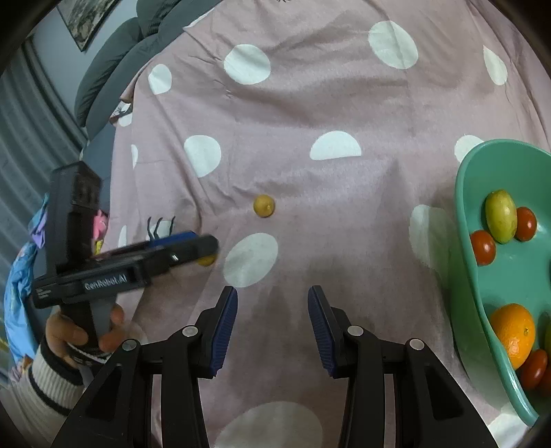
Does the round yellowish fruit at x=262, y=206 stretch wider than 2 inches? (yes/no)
No.

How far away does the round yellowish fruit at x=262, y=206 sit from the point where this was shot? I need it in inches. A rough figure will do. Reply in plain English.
10 inches or so.

